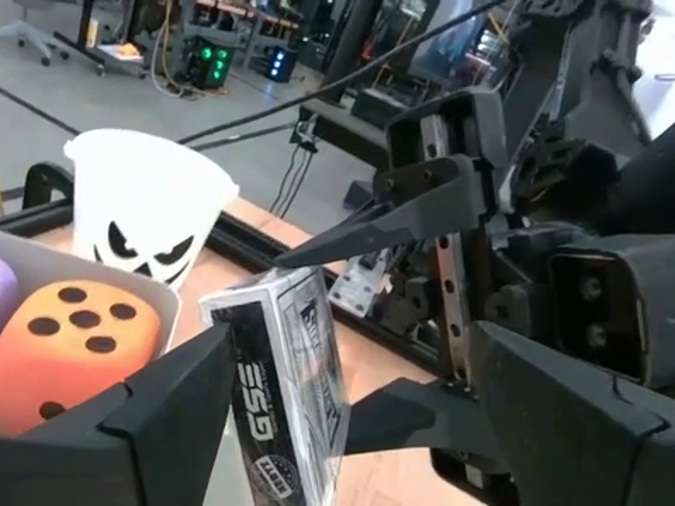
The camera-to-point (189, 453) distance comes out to 0.076 m.
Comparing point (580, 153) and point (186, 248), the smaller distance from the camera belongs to point (580, 153).
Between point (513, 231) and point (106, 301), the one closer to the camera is point (513, 231).
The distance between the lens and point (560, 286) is 0.179 m.
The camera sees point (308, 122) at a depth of 0.942 m.
